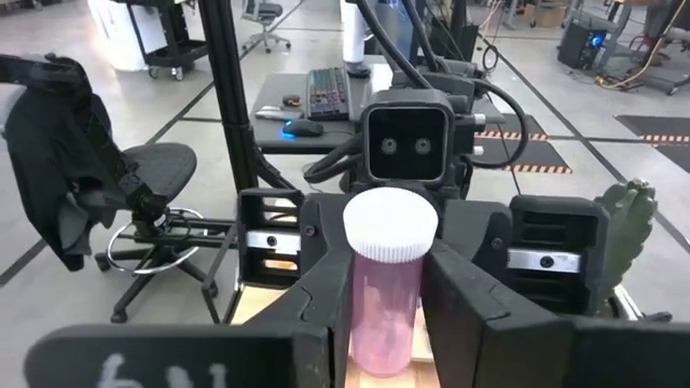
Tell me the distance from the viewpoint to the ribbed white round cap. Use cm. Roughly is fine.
9 cm

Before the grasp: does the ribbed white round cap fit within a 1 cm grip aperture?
No

